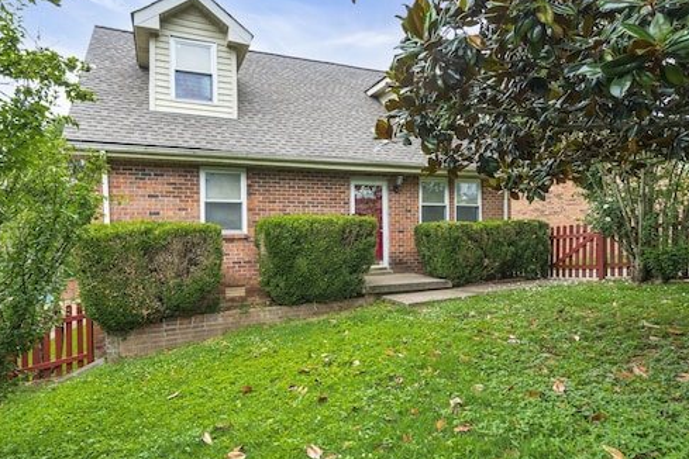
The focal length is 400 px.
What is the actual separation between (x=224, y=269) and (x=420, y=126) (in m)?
5.84

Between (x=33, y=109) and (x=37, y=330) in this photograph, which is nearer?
(x=33, y=109)

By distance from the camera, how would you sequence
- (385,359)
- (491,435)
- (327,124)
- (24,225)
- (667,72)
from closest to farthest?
(667,72), (491,435), (24,225), (385,359), (327,124)

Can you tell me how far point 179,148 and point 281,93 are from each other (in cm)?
431

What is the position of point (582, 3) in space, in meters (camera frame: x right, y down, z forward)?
(1.36, -1.30, 2.39)

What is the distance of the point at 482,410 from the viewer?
9.72 ft

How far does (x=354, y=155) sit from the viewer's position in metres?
9.28

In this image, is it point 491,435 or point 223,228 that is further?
point 223,228

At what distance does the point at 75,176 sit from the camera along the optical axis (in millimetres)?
3928

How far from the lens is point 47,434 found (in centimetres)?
352

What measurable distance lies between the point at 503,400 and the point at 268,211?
629 cm

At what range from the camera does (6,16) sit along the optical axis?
2599 mm

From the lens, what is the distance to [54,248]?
134 inches

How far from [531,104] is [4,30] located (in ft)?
11.8

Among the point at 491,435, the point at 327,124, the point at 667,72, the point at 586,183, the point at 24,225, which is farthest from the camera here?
the point at 327,124

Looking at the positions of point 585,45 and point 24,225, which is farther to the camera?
point 24,225

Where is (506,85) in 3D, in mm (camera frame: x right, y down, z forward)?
(1153, -1033, 2946)

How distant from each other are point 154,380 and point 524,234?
8113 millimetres

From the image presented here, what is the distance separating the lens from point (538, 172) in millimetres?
4099

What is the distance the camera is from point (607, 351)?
155 inches

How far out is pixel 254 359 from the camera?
16.2ft

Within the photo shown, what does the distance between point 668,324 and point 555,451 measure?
312cm

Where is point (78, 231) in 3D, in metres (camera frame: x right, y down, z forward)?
(-2.45, 0.02, 3.58)
